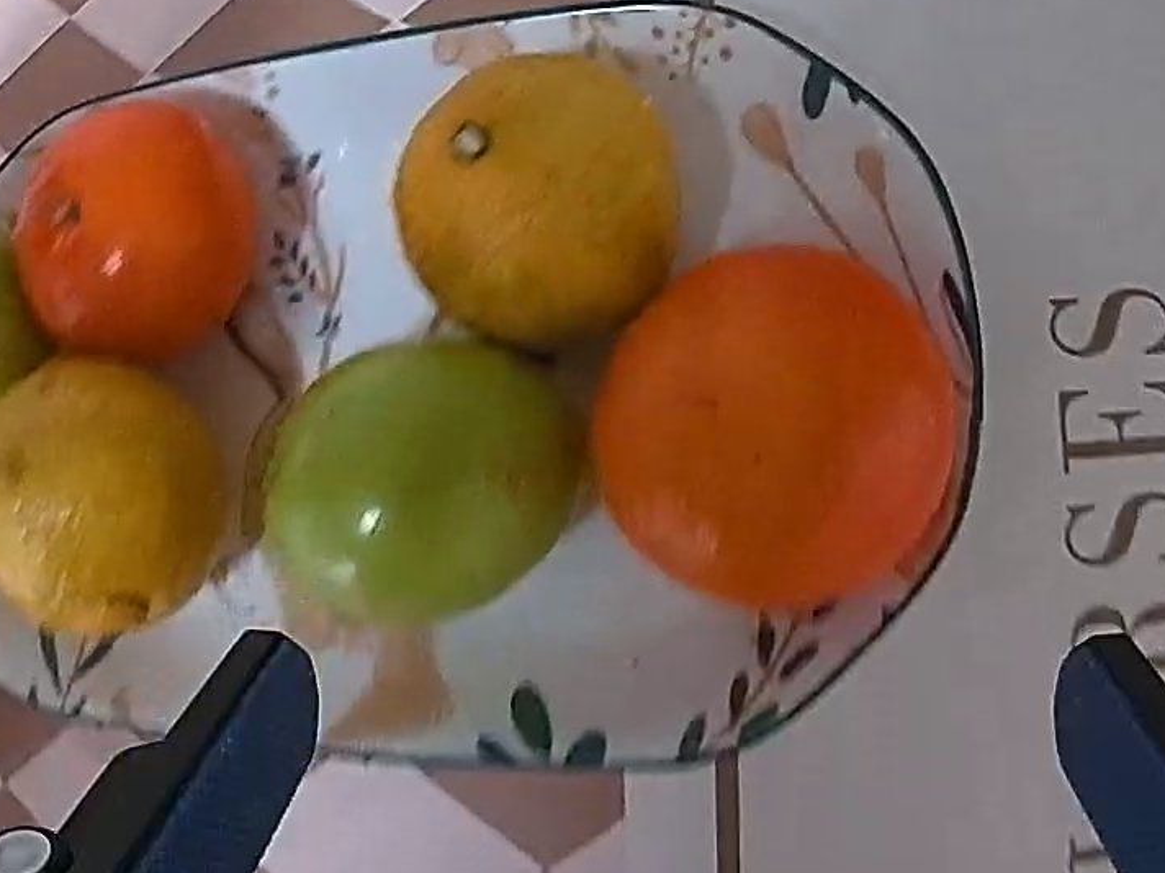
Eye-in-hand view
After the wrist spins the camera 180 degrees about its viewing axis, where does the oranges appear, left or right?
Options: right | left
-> left
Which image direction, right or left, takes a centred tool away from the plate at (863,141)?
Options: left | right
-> left
